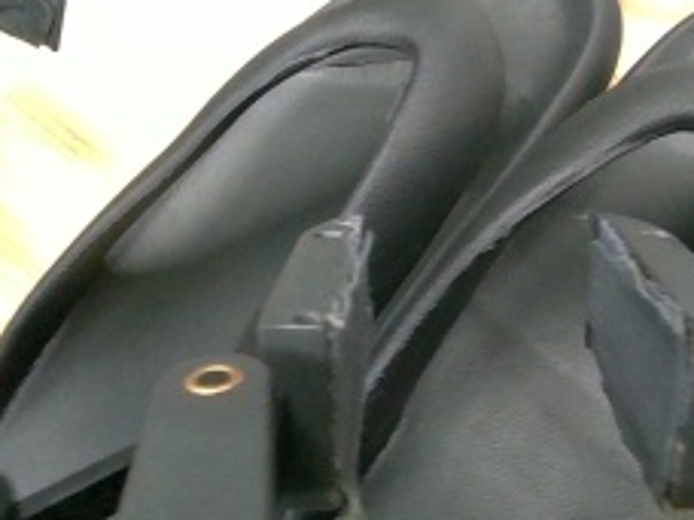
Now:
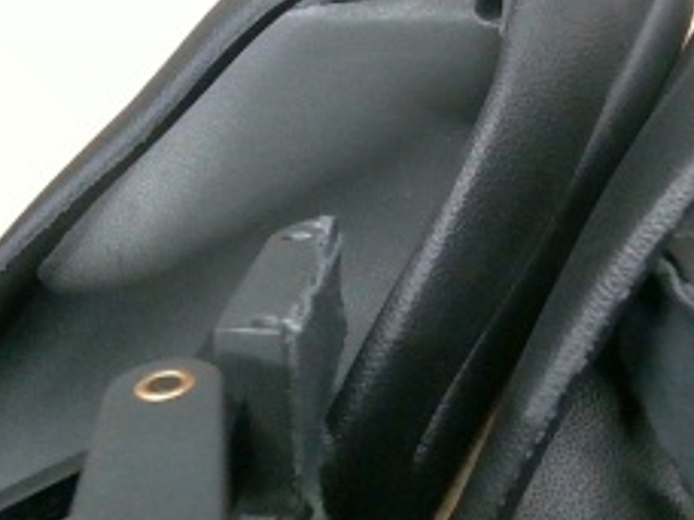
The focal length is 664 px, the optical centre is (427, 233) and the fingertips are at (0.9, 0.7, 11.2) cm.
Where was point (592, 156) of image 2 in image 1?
[502, 180]
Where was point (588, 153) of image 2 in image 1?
[500, 179]
